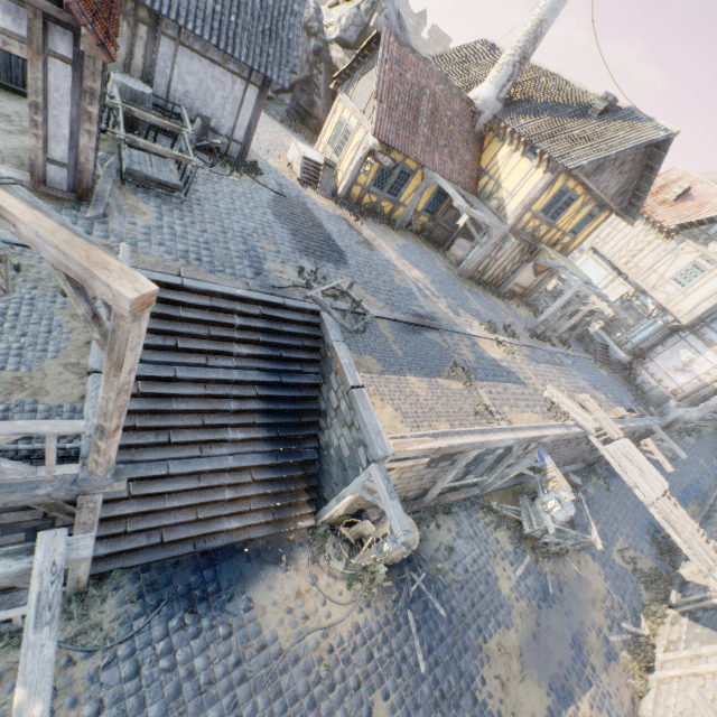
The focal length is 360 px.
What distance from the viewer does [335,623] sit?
25.0 ft

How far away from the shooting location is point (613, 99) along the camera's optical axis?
14.7 meters

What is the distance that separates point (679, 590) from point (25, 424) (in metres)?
21.8

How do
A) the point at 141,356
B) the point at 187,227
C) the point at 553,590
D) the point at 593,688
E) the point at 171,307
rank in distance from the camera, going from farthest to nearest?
1. the point at 553,590
2. the point at 593,688
3. the point at 187,227
4. the point at 171,307
5. the point at 141,356

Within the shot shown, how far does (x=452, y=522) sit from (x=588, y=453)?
9836 millimetres

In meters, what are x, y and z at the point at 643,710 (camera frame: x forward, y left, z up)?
(10.12, -8.05, -9.95)

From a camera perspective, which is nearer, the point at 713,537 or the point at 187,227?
the point at 187,227

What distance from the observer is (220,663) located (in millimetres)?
6316

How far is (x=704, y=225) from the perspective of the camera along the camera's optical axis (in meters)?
19.0

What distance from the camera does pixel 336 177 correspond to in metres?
15.6

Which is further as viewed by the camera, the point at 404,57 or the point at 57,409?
the point at 404,57

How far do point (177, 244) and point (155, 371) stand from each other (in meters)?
3.02

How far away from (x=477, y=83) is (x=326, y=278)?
15.9m

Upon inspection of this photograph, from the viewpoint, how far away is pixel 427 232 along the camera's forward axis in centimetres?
1836

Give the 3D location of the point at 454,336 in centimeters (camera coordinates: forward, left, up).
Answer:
(1255, -335, 76)

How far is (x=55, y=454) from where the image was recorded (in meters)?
3.73

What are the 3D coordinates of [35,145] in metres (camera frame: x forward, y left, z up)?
(6.38, 5.75, 3.80)

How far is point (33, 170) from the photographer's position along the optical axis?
6648 mm

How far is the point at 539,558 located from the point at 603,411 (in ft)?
21.1

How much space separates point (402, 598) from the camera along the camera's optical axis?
8.81 metres

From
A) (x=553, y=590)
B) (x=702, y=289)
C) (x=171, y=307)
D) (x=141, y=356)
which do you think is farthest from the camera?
(x=702, y=289)

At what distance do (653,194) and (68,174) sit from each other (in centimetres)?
2919
